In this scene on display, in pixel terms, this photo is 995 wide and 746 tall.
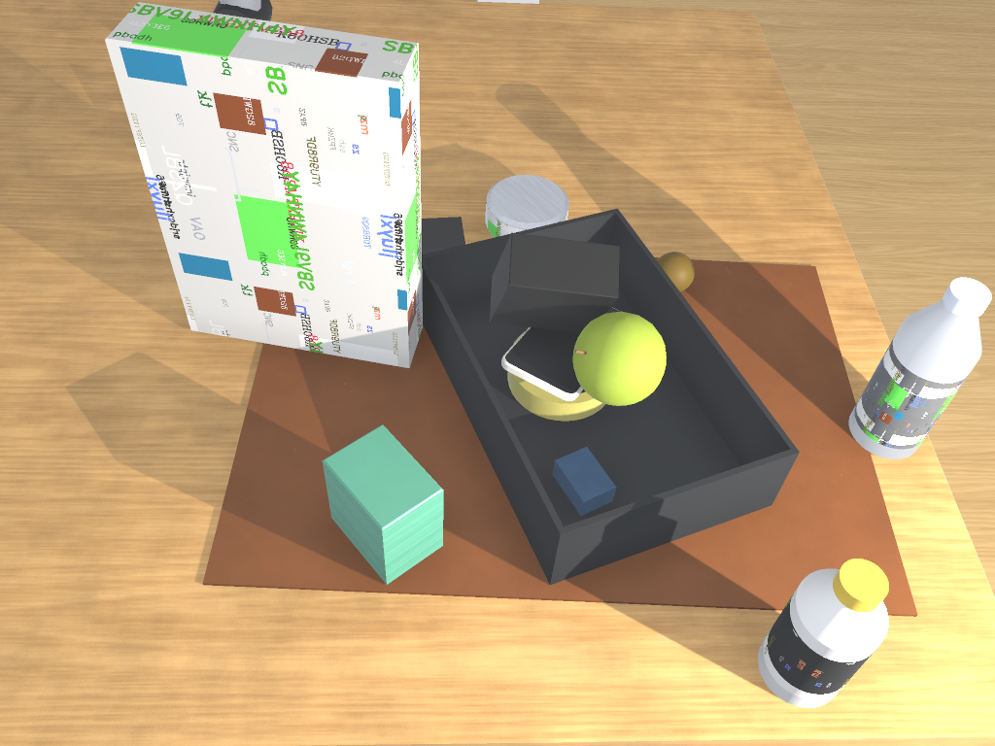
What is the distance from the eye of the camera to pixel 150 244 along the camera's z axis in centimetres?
91.6

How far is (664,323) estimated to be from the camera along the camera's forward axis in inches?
32.75

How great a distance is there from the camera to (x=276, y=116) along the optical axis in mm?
642

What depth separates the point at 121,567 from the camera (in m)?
0.688

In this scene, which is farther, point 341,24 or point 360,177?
point 341,24

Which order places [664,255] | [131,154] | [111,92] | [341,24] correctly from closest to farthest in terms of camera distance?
1. [664,255]
2. [131,154]
3. [111,92]
4. [341,24]

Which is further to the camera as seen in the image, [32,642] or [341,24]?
[341,24]

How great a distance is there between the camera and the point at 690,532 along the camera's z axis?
72.6cm

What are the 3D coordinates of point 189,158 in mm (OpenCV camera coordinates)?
(-229, -160, 686)

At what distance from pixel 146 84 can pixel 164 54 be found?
32 millimetres

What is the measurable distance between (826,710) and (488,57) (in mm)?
861

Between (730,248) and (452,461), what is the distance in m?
0.398

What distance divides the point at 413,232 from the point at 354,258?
2.04 inches

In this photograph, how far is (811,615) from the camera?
0.584 meters

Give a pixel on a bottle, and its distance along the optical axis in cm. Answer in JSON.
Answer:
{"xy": [921, 372], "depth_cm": 70.9}

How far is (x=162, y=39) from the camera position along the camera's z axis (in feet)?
2.043

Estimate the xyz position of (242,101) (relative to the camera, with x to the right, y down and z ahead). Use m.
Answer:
(-0.177, -0.189, 0.638)

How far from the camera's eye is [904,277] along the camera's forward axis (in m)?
1.900
